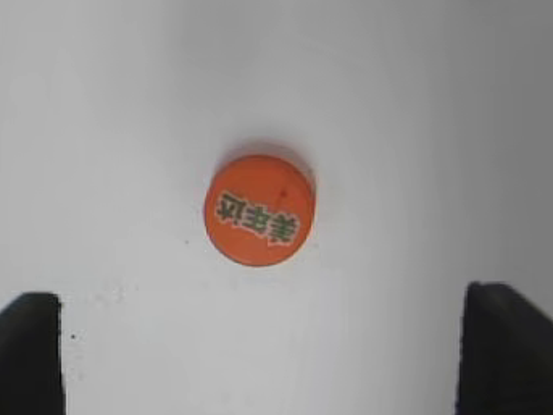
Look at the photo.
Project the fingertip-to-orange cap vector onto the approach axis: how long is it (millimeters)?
80 mm.
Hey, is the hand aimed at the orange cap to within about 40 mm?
Yep.
